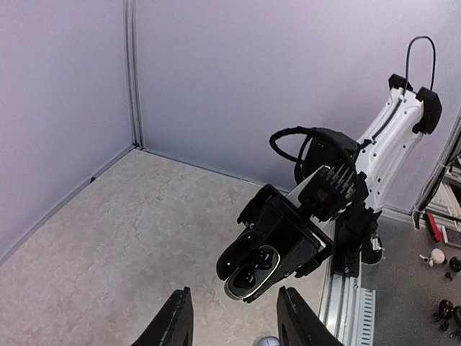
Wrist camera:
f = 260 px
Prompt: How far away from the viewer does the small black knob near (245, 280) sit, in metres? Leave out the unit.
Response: 0.179

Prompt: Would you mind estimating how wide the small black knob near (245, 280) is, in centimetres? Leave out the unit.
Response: 1.6

